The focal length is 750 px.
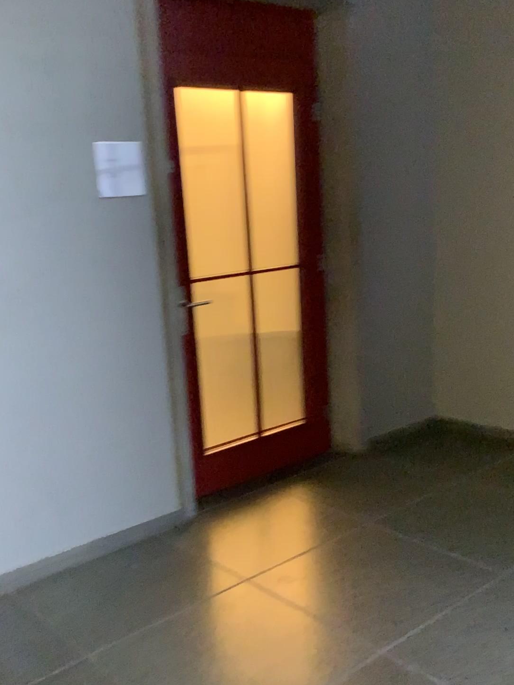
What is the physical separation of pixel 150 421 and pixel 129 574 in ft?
2.23

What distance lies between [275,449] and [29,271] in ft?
5.86

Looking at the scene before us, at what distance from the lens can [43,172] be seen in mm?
2912

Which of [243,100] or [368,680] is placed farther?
[243,100]

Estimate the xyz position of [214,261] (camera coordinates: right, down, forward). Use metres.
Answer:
(-0.21, -0.40, 3.72)

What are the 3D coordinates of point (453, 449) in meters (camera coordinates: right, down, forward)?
(1.12, 0.61, 4.29)

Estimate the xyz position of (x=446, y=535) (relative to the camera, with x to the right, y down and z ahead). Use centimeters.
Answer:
(82, 83, 322)

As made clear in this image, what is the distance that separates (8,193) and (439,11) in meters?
2.76

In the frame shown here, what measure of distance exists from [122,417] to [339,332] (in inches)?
57.3

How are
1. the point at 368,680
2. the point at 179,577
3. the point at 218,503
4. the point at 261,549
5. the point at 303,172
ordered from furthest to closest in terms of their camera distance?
the point at 303,172
the point at 218,503
the point at 261,549
the point at 179,577
the point at 368,680

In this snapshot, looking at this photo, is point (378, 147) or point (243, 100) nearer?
point (243, 100)

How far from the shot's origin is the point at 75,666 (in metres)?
2.40

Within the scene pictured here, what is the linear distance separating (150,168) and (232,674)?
2.03 metres

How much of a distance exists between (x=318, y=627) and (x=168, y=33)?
258 cm

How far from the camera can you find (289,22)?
12.9ft

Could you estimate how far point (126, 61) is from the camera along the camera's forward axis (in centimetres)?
311

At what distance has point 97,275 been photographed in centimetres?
311

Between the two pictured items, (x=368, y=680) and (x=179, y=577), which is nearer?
(x=368, y=680)

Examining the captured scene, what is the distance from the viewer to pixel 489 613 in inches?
101

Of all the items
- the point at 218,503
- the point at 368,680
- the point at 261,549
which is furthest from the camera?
the point at 218,503

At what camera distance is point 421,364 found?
183 inches

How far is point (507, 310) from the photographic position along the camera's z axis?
422 centimetres

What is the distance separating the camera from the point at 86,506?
317 cm
